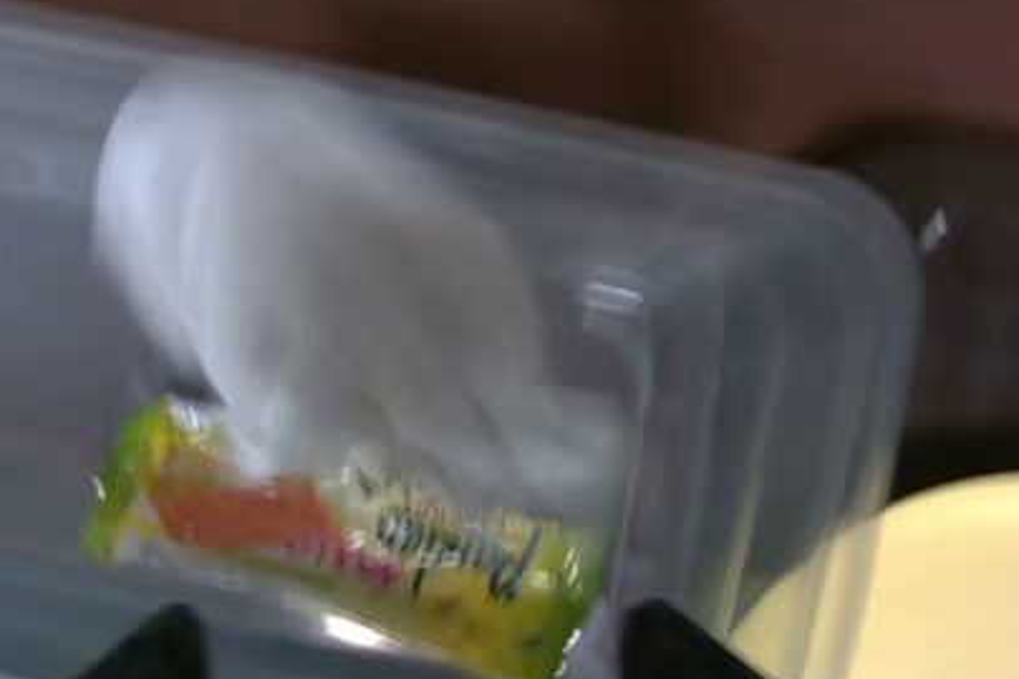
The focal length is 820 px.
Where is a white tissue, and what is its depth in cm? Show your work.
Pixel: (326, 289)
Edges: (237, 435), (457, 192)
Span in the image = √((457 - 237)² + (435 - 192)²) = 328 px
Physical span ≈ 9.0 cm
Depth = focal length × physical span / span in the image = 820 × 9.0 / 328 = 22.5 cm
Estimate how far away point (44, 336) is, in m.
0.243
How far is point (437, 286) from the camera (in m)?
0.231
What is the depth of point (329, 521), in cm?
21.6
